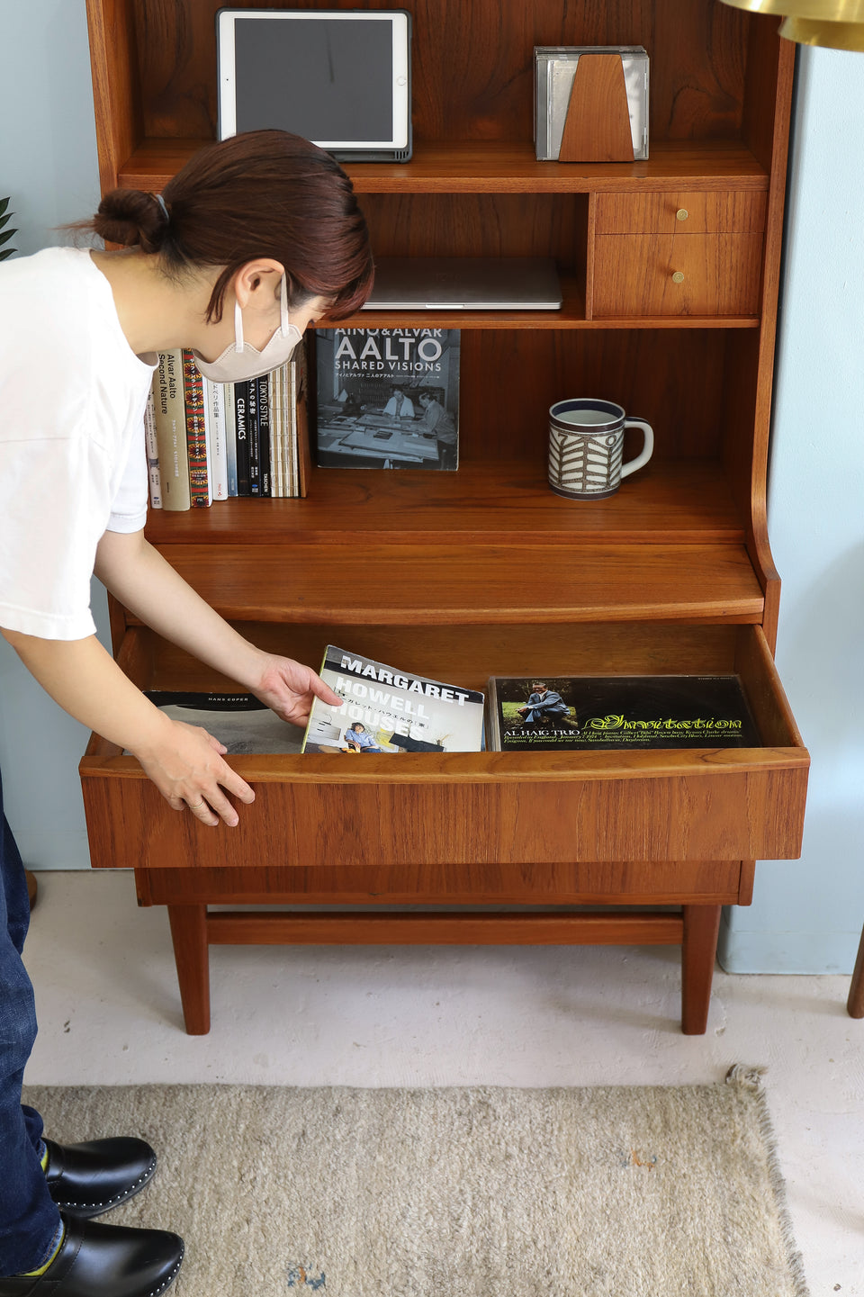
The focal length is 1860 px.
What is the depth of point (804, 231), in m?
2.258
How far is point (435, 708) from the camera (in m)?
2.342
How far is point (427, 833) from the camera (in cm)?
215.5
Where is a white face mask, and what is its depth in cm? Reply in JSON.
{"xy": [250, 355], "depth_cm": 200.3}
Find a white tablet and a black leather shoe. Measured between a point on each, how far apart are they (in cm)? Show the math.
White tablet: at (318, 76), depth ~ 228.2 cm
Black leather shoe: at (97, 1174), depth ~ 236.1 cm
Offset in the image plane ~ 139.8 cm
Depth offset = 236.1 - 228.2 = 7.9 cm
Distance = sqrt(offset in the image plane**2 + depth offset**2) = sqrt(139.8**2 + 7.9**2) = 140.0 cm
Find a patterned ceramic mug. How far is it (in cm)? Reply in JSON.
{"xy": [590, 447], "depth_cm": 247.3}
